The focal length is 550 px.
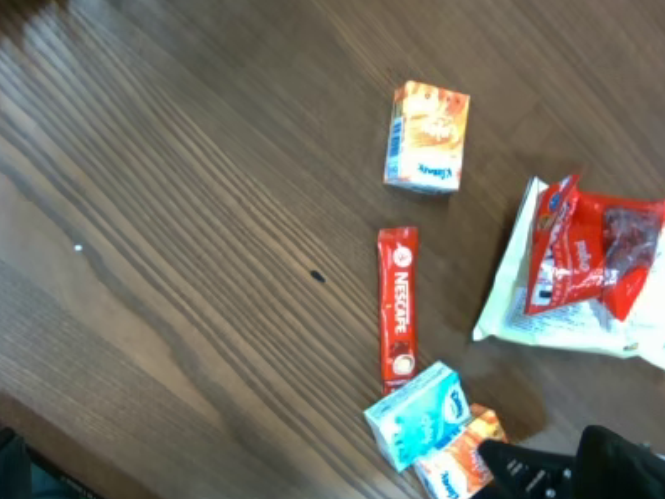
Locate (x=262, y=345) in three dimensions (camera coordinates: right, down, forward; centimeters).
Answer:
(-5.1, 7.0, 39.3)

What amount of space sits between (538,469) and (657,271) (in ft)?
0.666

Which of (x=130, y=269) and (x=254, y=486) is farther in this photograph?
(x=254, y=486)

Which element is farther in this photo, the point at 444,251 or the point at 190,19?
the point at 444,251

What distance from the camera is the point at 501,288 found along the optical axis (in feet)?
1.427

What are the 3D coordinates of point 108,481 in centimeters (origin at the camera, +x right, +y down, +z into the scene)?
(-15.3, 15.9, 35.9)

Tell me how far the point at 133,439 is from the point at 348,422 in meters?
0.159

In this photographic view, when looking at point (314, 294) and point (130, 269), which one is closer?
point (130, 269)

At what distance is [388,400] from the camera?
1.337ft

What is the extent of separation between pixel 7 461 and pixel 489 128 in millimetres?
434

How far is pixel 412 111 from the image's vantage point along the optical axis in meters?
0.403

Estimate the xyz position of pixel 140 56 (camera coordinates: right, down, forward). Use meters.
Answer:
(-0.129, -0.129, 0.360)

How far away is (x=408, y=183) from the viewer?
0.408 m

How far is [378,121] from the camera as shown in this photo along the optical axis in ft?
1.383

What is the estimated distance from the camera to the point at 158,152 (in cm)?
36.6

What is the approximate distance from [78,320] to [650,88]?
52.5cm

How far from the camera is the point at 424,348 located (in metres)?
0.439

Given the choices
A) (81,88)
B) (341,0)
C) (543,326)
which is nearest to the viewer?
(81,88)

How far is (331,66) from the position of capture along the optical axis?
1.337ft

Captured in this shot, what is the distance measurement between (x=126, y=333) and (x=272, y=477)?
152mm

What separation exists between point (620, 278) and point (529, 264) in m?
0.066

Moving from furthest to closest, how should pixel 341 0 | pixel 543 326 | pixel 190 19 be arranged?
1. pixel 543 326
2. pixel 341 0
3. pixel 190 19

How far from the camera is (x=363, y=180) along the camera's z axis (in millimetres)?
418
